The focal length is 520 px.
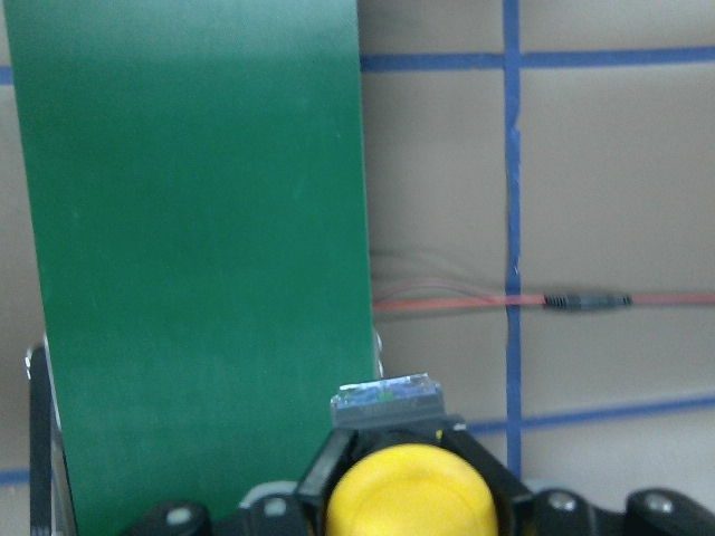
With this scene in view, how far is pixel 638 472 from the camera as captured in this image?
1.174ft

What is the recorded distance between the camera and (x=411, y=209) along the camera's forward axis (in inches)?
12.48

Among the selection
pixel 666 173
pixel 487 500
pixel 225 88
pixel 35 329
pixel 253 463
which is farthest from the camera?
pixel 666 173

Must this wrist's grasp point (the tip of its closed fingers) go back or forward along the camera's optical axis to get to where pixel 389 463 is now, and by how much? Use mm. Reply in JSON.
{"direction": "back", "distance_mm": 32}

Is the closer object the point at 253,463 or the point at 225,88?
the point at 225,88

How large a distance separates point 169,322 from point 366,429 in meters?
0.127

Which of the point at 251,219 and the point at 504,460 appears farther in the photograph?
the point at 504,460

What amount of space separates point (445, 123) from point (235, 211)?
0.476ft

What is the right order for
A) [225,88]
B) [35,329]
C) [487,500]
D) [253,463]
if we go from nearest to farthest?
[487,500] < [225,88] < [253,463] < [35,329]

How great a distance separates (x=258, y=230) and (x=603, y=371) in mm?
249

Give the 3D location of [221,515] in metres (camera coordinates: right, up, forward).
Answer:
(-0.069, -0.124, 0.260)

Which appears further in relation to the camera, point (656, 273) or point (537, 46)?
point (656, 273)

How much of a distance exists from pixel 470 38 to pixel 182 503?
0.948 ft

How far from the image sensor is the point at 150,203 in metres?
0.232

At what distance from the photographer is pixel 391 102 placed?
0.307 meters

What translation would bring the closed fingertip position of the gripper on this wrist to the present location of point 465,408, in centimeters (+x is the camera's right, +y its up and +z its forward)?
(5.7, -3.4, 17.8)

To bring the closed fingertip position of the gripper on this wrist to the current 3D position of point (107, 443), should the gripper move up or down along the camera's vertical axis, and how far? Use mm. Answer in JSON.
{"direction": "down", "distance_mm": 26}

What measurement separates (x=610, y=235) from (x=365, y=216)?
182 mm

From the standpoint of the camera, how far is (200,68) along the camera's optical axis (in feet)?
0.744

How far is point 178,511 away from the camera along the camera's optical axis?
0.350 feet

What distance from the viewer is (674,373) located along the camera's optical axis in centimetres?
35.0

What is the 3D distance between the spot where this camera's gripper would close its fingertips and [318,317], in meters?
0.098

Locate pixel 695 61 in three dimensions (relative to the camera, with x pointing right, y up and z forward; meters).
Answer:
(0.209, 0.129, 0.322)

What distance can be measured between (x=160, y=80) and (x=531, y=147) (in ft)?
0.700

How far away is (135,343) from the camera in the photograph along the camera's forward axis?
0.241 m

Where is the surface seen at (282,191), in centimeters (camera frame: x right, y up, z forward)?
(-3.5, 3.5, 23.7)

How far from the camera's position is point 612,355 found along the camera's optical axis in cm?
34.4
